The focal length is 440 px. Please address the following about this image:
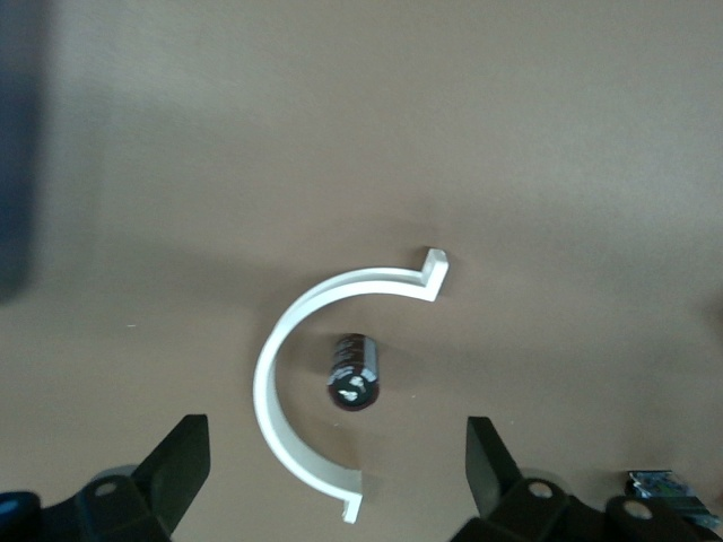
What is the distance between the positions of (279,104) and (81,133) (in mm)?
117

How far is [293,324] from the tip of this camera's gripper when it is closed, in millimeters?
104

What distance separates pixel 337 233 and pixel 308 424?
5.40 inches

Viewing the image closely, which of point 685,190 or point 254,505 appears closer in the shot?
point 685,190

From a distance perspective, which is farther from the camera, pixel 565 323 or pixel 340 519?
pixel 340 519

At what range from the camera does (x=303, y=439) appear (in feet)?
1.016

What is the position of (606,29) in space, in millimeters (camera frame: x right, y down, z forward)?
(131, -133, 235)

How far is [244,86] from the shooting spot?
0.245m

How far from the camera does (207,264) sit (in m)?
0.274

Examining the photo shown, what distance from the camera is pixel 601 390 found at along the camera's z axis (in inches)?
11.63

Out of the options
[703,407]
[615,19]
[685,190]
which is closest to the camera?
[615,19]

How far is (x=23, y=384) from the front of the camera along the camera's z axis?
0.983 feet

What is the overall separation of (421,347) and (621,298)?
0.131 meters

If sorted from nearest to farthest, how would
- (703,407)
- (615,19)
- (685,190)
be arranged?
(615,19) → (685,190) → (703,407)

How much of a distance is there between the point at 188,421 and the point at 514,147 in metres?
0.218

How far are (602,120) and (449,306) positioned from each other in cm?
14.0

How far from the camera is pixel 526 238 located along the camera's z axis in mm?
267

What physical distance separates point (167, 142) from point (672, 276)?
12.53 inches

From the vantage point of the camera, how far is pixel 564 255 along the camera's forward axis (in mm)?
269

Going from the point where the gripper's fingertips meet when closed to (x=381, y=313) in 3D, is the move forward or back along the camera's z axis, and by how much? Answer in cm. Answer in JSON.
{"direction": "forward", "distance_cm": 11.7}

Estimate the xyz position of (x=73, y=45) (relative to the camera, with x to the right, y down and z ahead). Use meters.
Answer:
(-0.161, -0.127, 0.240)

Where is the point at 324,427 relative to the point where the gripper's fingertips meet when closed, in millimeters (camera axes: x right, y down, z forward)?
(-18, 44, 142)

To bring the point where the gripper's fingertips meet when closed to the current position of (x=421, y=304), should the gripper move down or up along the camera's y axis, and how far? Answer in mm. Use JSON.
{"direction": "up", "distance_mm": 44}

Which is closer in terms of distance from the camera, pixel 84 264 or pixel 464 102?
pixel 464 102

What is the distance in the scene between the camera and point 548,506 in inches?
3.87

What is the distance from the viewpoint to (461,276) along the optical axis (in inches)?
10.78

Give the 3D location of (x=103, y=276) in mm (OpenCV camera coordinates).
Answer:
(-167, 0, 277)
